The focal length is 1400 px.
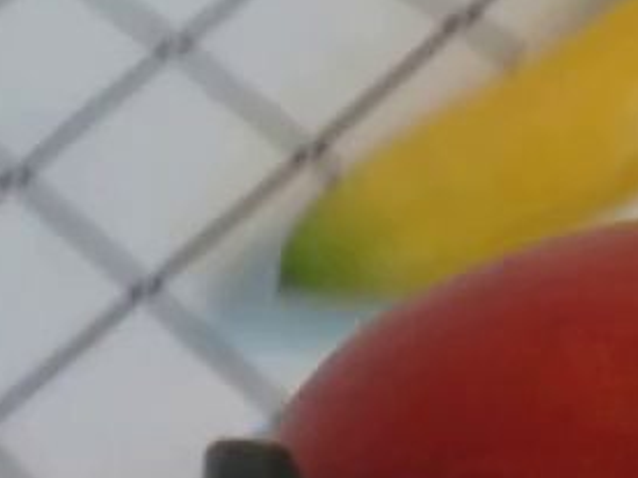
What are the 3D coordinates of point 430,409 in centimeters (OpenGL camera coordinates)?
(0.8, -1.3, -10.5)

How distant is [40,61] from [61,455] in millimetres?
90

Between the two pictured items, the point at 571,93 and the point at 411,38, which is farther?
the point at 411,38

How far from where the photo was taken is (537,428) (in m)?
0.100

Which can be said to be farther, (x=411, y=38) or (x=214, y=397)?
(x=411, y=38)

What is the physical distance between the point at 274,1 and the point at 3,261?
83 millimetres

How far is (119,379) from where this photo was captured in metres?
0.277

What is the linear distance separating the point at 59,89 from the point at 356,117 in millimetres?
65

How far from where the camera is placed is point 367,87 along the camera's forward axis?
30.1cm

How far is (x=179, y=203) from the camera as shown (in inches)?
11.49

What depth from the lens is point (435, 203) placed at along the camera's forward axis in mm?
260

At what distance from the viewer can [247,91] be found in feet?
0.990

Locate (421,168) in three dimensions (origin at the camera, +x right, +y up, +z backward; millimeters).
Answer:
(19, 13, -264)

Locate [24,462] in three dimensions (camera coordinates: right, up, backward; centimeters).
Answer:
(-5.8, -4.4, -27.1)

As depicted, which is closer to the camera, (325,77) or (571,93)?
(571,93)

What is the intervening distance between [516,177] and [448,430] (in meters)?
0.162

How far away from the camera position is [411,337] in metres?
0.112

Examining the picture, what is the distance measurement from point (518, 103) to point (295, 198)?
0.168 feet

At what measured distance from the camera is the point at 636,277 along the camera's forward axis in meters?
0.107

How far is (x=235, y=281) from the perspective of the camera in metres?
0.284
